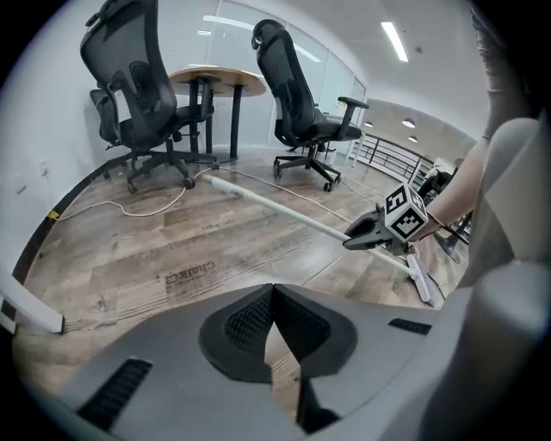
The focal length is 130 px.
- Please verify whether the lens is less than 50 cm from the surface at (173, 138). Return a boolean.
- false
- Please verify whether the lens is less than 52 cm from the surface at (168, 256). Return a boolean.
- true
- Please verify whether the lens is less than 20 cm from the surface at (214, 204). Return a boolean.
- false
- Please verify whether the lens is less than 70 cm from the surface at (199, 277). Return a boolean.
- true
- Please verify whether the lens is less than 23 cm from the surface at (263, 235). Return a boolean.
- false
